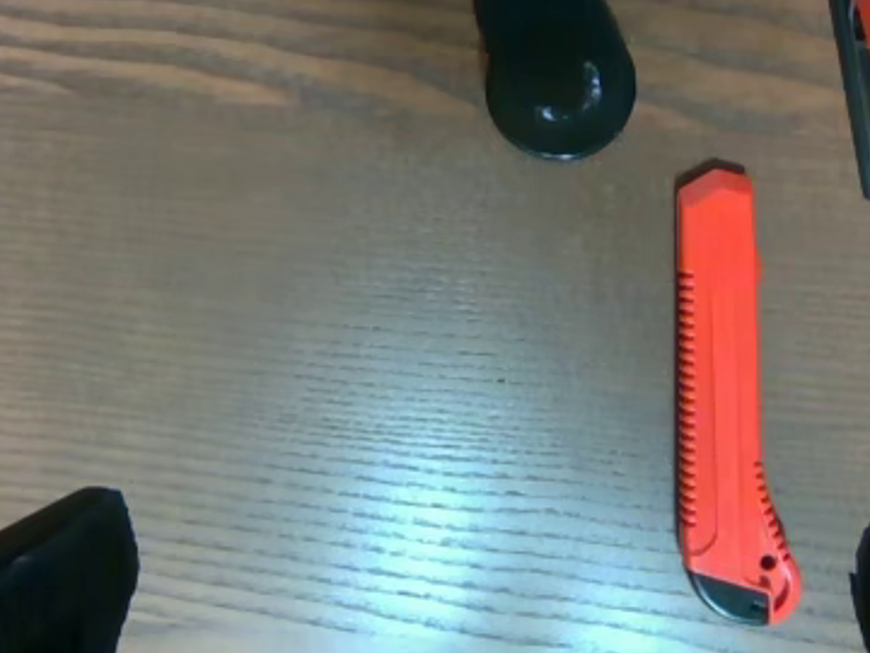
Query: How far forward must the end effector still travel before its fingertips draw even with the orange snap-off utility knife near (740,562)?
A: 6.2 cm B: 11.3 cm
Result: B
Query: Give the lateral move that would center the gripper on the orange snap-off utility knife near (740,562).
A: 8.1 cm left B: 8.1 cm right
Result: B
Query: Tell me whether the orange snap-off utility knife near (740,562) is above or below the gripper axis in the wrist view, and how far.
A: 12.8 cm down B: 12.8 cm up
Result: A
